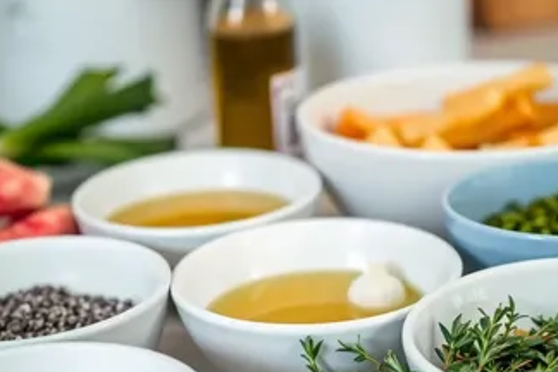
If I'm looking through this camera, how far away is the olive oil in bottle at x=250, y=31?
1041 millimetres
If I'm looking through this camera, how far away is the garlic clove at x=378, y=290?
827 millimetres
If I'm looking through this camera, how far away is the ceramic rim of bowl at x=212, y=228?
879 millimetres
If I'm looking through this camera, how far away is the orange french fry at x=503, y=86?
947 millimetres
